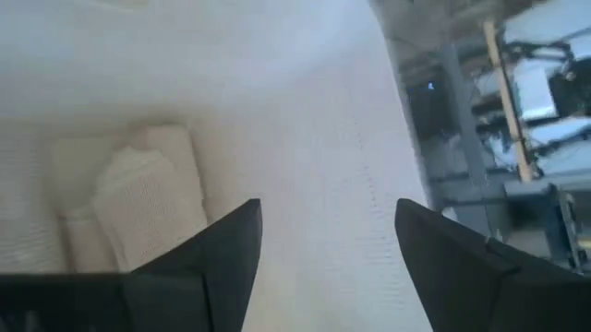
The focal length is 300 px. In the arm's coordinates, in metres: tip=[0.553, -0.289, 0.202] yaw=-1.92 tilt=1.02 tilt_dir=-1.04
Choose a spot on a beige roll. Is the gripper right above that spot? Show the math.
Beige roll: at (138, 205)
Going straight down, the gripper lands at: (147, 243)
Error right in the picture ≈ -0.011 m
Error up in the picture ≈ 0.027 m
Picture right, in the arm's axes = (cos(yaw), sin(yaw)) = (cos(-1.92), sin(-1.92)) = (-0.342, -0.940)
Picture up, in the arm's axes = (-sin(yaw), cos(yaw)) = (0.940, -0.342)
Move = error right · picture right + error up · picture up = -0.011 · (-0.342, -0.940) + 0.027 · (0.940, -0.342) = (0.029, 0.001) m
Target = tip + move = (0.553, -0.289) + (0.029, 0.001) = (0.582, -0.288) m
Length of the move = √(0.029² + 0.001²) = 0.029 m
Lined up (within 0.02 m)? 0.029 ≥ 0.02, so no
